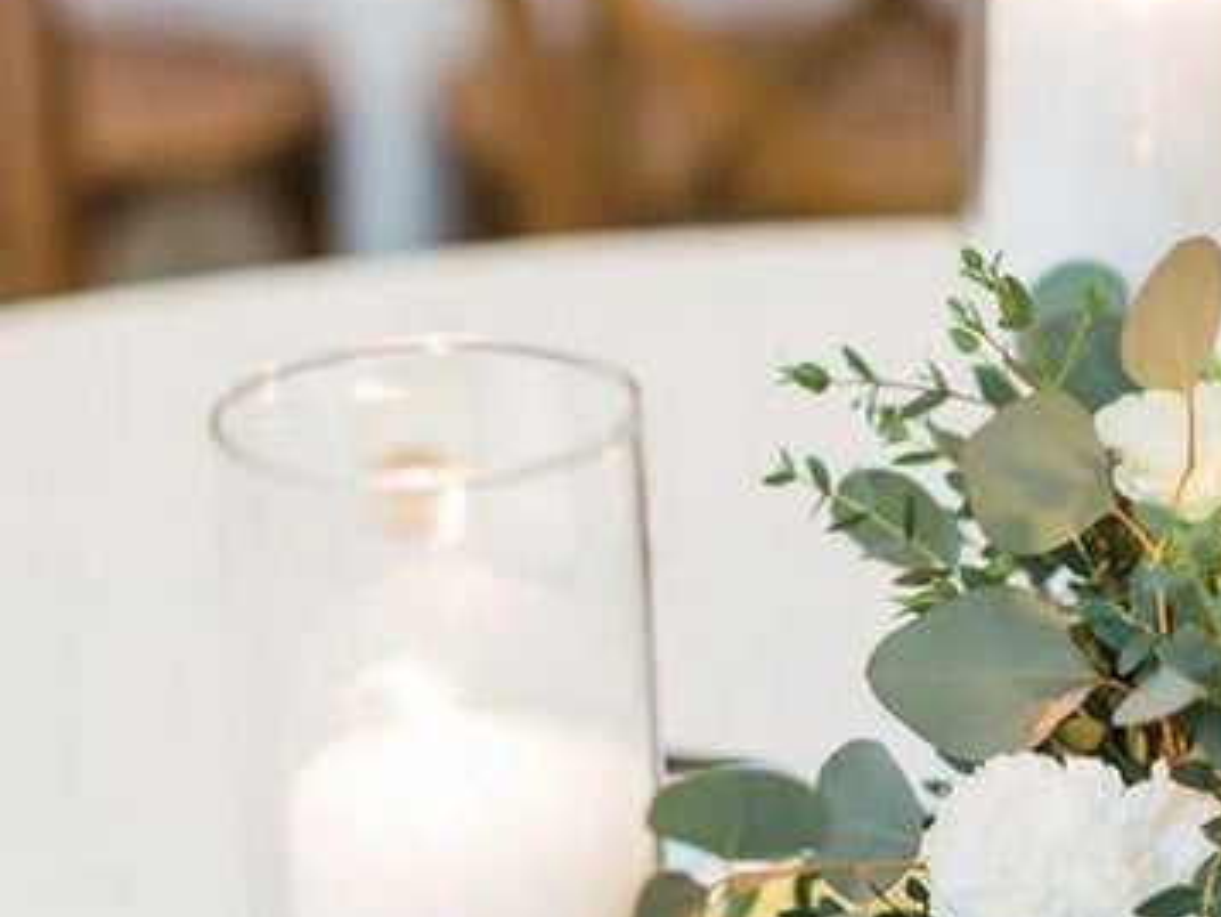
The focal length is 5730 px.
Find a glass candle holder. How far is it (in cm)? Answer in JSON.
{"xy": [429, 802], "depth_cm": 110.4}
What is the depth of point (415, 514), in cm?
108.9
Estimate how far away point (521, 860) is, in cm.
110.4
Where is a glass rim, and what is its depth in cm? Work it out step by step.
Position in the image: (418, 470)
Edges: (206, 425), (641, 405)
Apparent size = sqrt((641 - 206)^2 + (425 - 405)^2) = 435 px
Real size: about 8.6 cm
Distance = focal length * real size / apparent size = 5730 * 8.6 / 435 = 113.3 cm
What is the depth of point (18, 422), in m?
1.73
